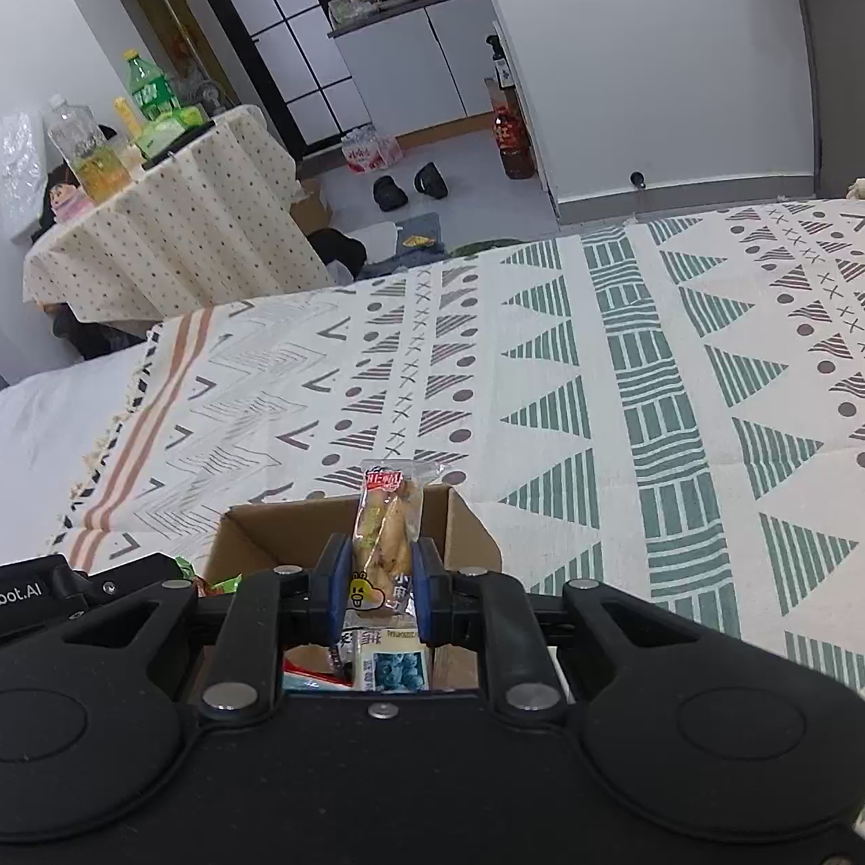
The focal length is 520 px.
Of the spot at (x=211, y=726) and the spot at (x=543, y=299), the spot at (x=543, y=299) is lower.
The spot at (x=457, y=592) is 209 mm above the bed.
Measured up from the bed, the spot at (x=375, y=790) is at 250 mm.
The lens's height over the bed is 301 mm.
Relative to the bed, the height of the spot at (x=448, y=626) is 210 mm.
